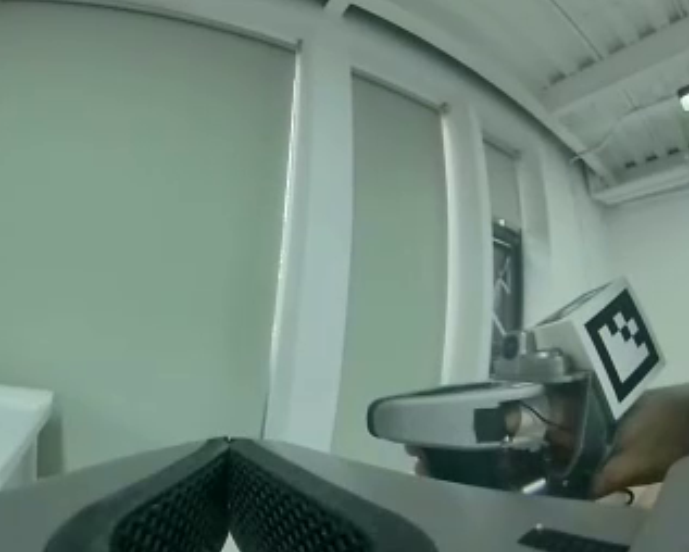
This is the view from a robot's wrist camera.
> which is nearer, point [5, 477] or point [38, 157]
Point [5, 477].
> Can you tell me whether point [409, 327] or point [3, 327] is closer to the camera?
Point [3, 327].
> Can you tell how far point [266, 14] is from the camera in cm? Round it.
About 138 cm.
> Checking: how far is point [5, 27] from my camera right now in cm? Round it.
About 73 cm.
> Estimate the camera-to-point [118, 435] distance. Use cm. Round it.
About 92 cm.
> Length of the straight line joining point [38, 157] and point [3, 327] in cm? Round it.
About 68 cm.
